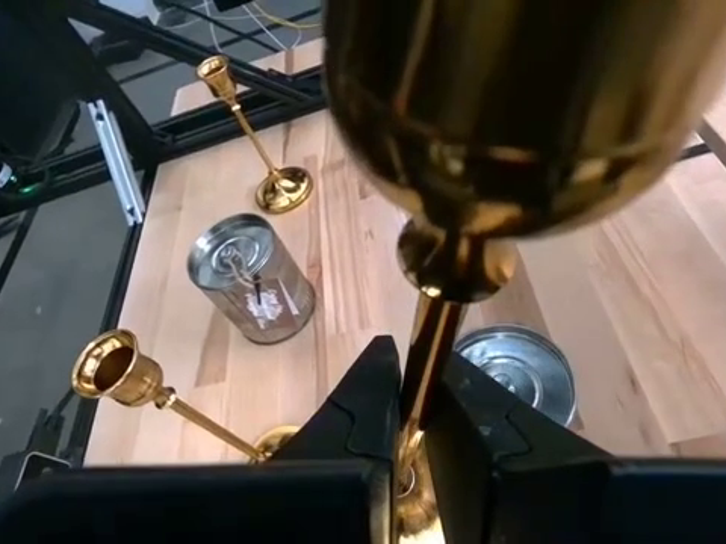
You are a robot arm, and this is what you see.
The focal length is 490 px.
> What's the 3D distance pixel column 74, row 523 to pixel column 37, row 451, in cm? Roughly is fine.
about 45 centimetres
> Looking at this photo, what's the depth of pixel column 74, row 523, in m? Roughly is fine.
about 0.04 metres
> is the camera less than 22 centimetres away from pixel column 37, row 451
no
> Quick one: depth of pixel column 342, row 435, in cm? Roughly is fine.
about 6 centimetres
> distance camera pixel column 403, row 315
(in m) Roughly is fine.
about 0.41 metres
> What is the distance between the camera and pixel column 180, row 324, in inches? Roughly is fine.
about 19 inches
